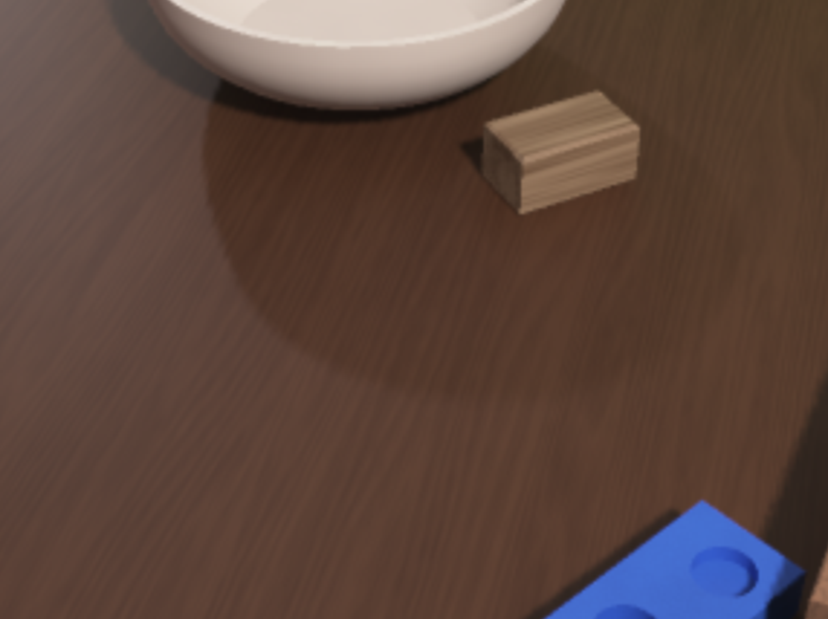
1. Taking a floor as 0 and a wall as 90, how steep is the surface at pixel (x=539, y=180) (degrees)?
90°
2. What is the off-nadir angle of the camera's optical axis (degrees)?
50°
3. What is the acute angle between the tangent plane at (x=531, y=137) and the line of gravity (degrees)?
89°
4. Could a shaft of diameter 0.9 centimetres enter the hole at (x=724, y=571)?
yep
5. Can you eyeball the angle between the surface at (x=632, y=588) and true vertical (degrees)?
90°
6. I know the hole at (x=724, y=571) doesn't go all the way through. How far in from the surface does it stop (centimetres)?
0.5 centimetres
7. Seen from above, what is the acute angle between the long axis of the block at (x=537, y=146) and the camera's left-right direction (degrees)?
27°
